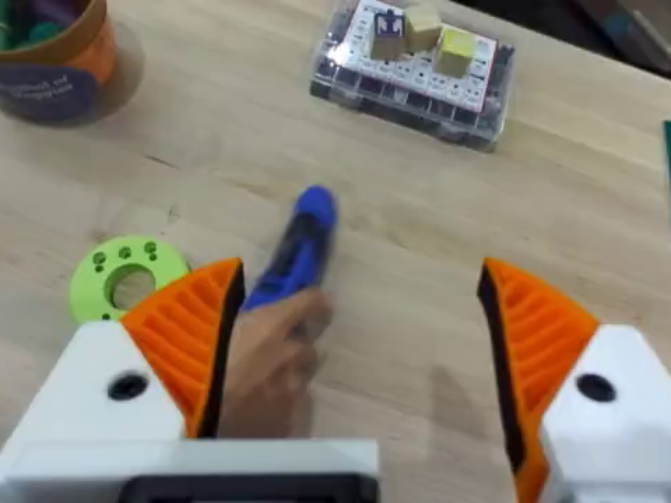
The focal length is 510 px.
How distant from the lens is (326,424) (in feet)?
1.560

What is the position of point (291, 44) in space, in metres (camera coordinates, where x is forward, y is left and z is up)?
(0.469, 0.040, 0.191)

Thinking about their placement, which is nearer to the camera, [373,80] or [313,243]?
[313,243]

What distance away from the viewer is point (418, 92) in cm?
46.7

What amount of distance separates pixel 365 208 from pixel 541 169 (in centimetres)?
18.9

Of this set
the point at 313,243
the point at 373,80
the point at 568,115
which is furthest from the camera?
the point at 568,115

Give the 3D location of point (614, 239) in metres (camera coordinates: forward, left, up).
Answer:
(0.529, -0.293, 0.013)

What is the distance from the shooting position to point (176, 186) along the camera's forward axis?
453 mm

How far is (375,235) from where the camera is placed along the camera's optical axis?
0.484 metres

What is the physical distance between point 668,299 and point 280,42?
0.481 meters

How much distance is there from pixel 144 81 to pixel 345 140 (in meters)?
0.184

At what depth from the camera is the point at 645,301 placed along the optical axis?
535 millimetres

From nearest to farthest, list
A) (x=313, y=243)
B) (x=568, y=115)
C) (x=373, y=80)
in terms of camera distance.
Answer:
(x=313, y=243) → (x=373, y=80) → (x=568, y=115)

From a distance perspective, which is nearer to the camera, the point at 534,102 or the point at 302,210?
the point at 302,210

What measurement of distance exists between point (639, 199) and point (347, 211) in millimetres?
317

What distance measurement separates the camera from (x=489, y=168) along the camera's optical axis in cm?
50.4

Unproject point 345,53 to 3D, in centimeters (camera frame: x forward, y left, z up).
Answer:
(46.7, -1.0, 18.2)

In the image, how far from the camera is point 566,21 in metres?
1.685

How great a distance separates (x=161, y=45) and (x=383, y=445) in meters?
0.416

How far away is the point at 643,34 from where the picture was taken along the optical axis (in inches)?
62.57

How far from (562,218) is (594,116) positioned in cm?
11.4

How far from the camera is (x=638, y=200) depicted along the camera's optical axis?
53.4 cm

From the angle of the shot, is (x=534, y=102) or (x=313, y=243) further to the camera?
(x=534, y=102)
